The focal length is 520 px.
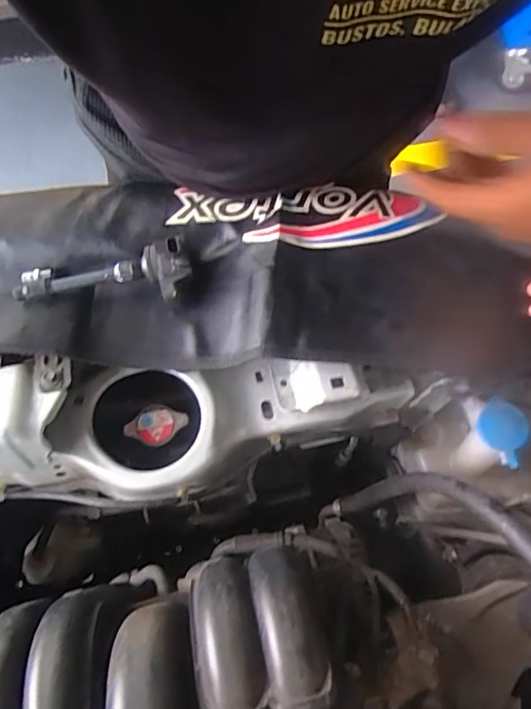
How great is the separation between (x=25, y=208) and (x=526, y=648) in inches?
26.44

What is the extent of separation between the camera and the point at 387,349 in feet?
1.503

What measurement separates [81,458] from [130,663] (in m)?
0.186

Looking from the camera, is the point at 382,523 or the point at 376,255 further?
the point at 382,523

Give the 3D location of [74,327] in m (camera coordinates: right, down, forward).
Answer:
(-0.185, -0.026, 0.495)

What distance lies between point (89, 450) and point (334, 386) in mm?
237

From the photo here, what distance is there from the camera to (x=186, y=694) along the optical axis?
1.165ft

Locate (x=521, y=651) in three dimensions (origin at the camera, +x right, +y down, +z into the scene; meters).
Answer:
(0.248, 0.288, 0.508)

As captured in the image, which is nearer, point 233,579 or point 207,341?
point 233,579

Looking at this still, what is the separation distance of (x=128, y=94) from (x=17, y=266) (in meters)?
0.288

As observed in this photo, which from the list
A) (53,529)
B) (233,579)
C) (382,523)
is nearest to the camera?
(233,579)

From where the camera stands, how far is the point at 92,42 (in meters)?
0.253

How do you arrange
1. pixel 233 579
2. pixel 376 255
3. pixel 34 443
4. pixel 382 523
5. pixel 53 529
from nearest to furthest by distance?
1. pixel 233 579
2. pixel 34 443
3. pixel 376 255
4. pixel 53 529
5. pixel 382 523

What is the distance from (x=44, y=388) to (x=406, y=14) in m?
0.393

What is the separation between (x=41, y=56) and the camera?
1705 millimetres

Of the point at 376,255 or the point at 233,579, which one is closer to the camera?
the point at 233,579

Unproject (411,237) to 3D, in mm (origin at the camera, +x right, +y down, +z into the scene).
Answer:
(138, -111, 496)

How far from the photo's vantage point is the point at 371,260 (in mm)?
493

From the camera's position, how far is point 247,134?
0.365 meters

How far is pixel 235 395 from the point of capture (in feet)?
1.696

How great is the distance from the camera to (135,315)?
0.519 meters

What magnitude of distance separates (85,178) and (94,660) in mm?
1908

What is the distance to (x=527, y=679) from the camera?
0.500 meters
